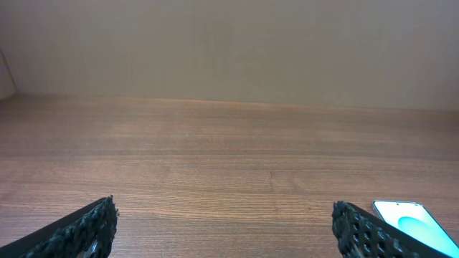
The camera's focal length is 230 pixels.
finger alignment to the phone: right by 24 centimeters, then down by 17 centimeters
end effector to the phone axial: 16 centimeters
